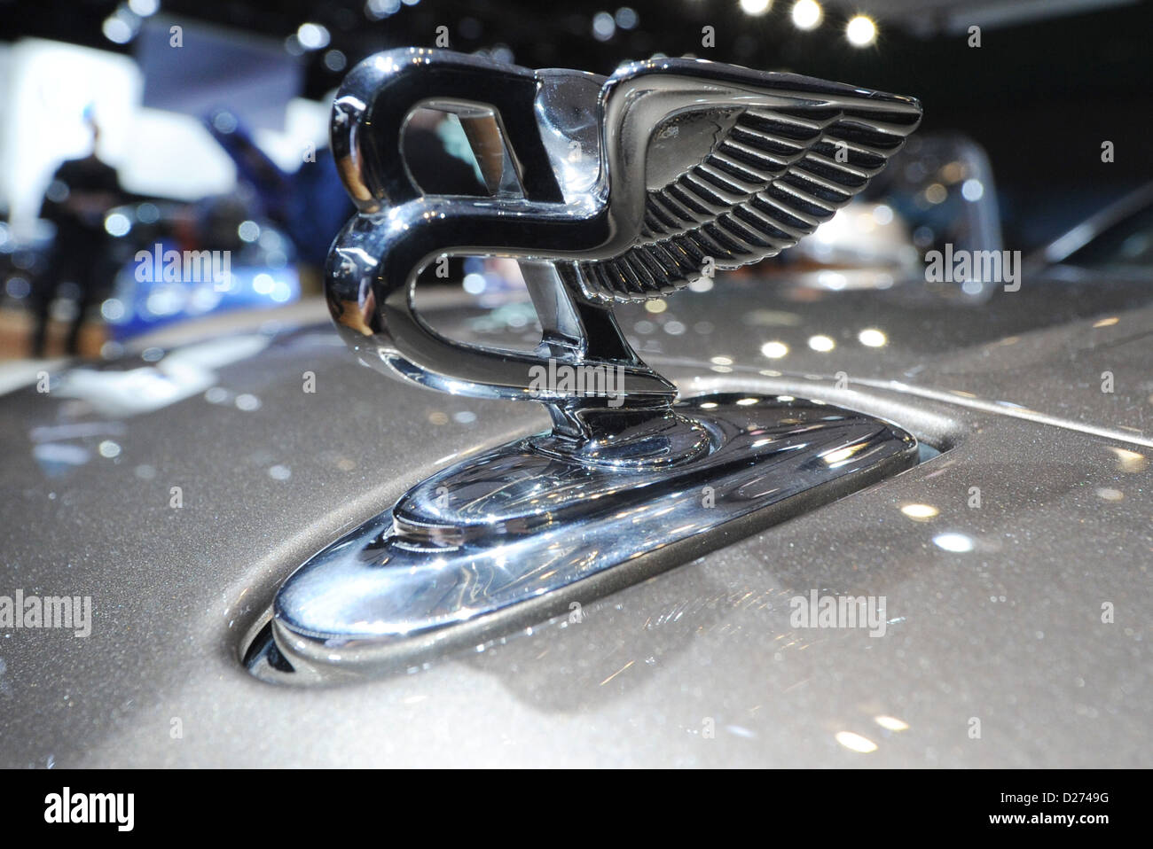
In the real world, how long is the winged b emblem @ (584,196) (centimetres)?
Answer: Approximately 8.4cm.
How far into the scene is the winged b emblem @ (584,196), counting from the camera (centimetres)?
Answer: Approximately 17.3cm.
